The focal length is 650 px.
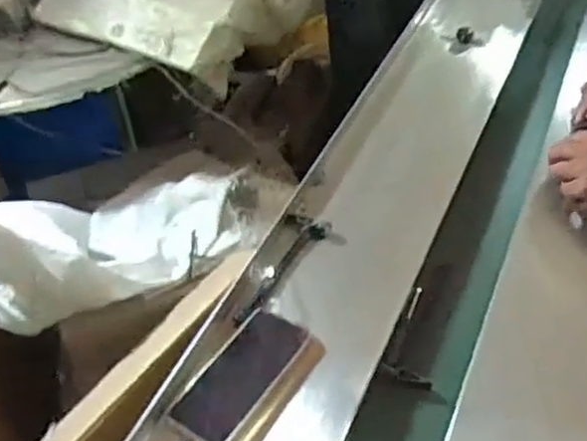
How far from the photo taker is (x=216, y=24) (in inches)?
51.64

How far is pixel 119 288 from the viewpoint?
1.150 metres

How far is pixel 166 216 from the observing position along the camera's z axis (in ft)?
4.436

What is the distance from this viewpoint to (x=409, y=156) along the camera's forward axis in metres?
0.886

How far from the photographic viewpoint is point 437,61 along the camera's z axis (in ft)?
3.449

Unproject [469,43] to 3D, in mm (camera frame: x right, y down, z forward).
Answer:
(296, -298, 1099)

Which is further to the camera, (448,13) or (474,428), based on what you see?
(448,13)

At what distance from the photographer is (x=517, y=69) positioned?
1041mm

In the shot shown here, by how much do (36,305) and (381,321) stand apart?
72.5cm

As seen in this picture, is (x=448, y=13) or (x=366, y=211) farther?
(x=448, y=13)

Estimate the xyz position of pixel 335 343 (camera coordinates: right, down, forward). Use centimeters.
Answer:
(4.6, 13.3, 69.7)

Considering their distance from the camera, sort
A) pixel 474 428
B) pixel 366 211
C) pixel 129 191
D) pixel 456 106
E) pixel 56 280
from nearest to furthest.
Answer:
pixel 474 428 < pixel 366 211 < pixel 456 106 < pixel 56 280 < pixel 129 191

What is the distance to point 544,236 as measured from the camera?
0.756 m

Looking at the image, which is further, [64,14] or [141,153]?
[141,153]

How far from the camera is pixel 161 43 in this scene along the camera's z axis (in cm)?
130.5

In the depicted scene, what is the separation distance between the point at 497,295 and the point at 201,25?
867mm

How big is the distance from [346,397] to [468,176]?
0.359 m

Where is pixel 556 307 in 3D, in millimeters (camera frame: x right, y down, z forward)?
(290, 95, 707)

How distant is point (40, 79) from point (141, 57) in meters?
0.194

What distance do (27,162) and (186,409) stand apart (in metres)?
1.059

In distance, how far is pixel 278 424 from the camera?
637 millimetres

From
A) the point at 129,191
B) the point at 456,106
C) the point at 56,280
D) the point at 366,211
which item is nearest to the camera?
the point at 366,211

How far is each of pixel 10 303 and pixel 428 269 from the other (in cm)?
81.7
